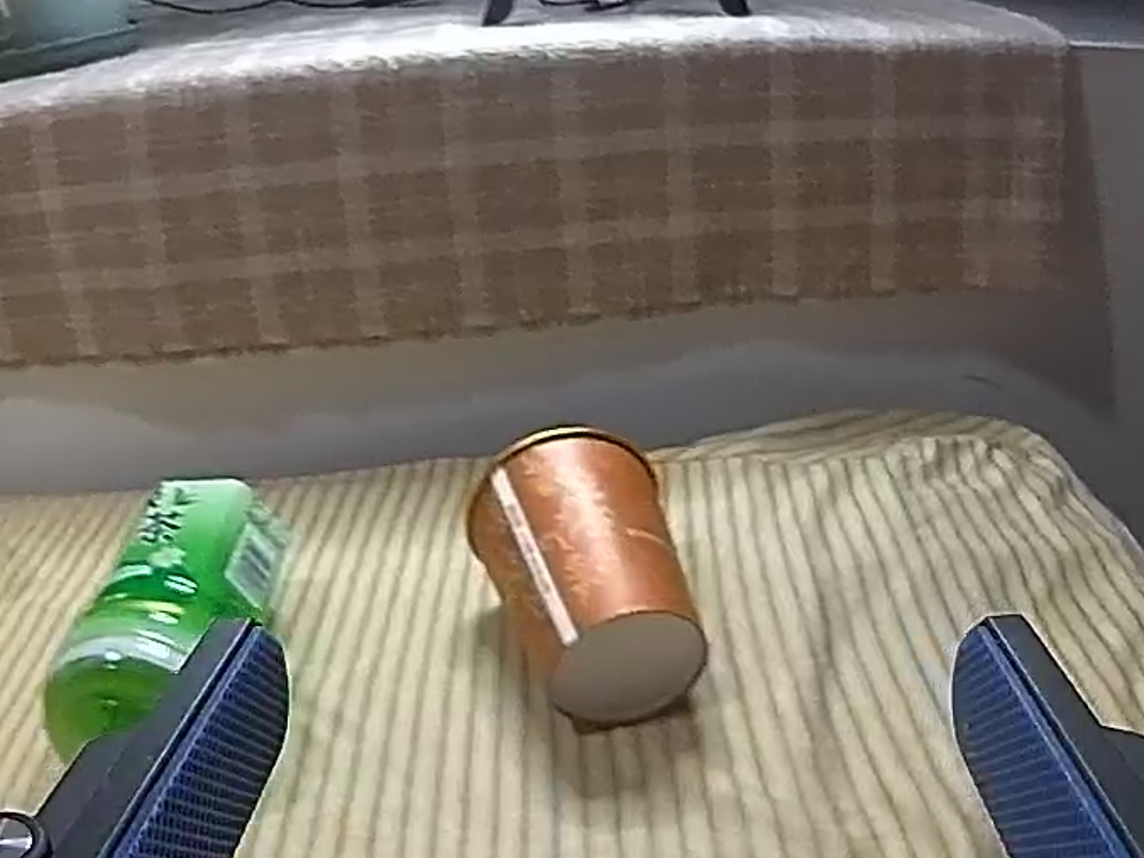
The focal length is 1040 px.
When the cup is pulled away from the green bottle at (203, 552), which side of the cup goes first, right or left?
right
Which direction, left or right, should a viewer glance to move from the cup over to the green bottle at (203, 552) in this picture?
left
